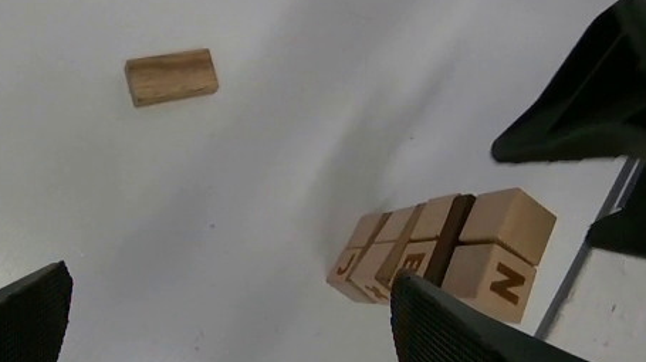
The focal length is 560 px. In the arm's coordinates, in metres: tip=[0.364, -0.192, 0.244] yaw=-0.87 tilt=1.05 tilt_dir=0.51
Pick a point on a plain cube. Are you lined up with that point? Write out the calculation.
Plain cube: at (504, 217)
Where the gripper would land if lowered vertically: (134, 283)
Offset right in the picture ~ 0.163 m
Offset up in the picture ~ 0.033 m
Picture right, in the arm's axes = (cos(yaw), sin(yaw)) = (cos(-0.87), sin(-0.87)) = (0.645, -0.764)
Picture up, in the arm's axes = (-sin(yaw), cos(yaw)) = (0.764, 0.645)
Move = offset right * picture right + offset up * picture up = 0.163 * (0.645, -0.764) + 0.033 * (0.764, 0.645) = (0.130, -0.103) m
New position = tip + move = (0.364, -0.192) + (0.130, -0.103) = (0.494, -0.295) m
Distance to move = sqrt(0.130**2 + (-0.103)**2) = 0.166 m
Lined up (within 0.02 m)? 0.166 >= 0.02, so no
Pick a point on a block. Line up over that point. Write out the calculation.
Block: at (173, 75)
Where the gripper would land if lowered vertically: (134, 283)
Offset right in the picture ~ 0.019 m
Offset up in the picture ~ 0.141 m
Picture right, in the arm's axes = (cos(yaw), sin(yaw)) = (cos(-0.87), sin(-0.87)) = (0.645, -0.764)
Picture up, in the arm's axes = (-sin(yaw), cos(yaw)) = (0.764, 0.645)
Move = offset right * picture right + offset up * picture up = 0.019 * (0.645, -0.764) + 0.141 * (0.764, 0.645) = (0.120, 0.076) m
New position = tip + move = (0.364, -0.192) + (0.120, 0.076) = (0.484, -0.116) m
Distance to move = sqrt(0.120**2 + 0.076**2) = 0.142 m
Lined up already (within 0.02 m)? 0.142 >= 0.02, so no
